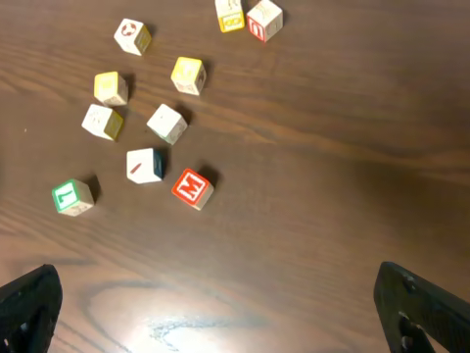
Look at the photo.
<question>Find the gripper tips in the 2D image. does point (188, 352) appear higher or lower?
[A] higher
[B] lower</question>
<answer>[B]</answer>
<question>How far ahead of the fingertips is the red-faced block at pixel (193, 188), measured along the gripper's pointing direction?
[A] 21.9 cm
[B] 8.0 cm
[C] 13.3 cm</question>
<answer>[A]</answer>
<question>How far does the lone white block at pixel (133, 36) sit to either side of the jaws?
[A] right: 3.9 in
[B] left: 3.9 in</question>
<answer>[B]</answer>
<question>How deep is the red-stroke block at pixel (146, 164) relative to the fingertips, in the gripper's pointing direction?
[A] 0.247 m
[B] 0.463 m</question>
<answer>[A]</answer>
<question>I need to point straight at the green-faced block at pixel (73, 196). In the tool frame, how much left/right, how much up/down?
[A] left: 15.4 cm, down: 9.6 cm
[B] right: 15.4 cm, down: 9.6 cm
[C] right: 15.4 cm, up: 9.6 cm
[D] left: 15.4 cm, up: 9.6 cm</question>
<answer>[A]</answer>
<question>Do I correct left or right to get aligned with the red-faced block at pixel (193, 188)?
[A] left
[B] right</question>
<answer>[A]</answer>
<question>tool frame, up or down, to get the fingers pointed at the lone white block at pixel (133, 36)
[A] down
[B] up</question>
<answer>[B]</answer>
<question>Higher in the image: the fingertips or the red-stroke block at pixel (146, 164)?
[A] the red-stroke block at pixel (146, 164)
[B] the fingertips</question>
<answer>[A]</answer>
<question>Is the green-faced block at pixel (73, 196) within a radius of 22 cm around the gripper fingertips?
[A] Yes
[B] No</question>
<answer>[B]</answer>
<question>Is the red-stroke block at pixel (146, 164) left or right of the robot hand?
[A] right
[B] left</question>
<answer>[B]</answer>
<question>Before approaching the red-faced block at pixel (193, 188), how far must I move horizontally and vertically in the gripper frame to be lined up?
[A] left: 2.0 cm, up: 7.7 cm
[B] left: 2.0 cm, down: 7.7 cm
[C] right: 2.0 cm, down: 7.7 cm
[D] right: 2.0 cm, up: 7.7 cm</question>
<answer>[B]</answer>
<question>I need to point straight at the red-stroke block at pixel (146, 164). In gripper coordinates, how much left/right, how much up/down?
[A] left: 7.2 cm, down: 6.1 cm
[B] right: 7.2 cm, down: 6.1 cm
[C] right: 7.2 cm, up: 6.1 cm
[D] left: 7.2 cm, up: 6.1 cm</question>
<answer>[A]</answer>
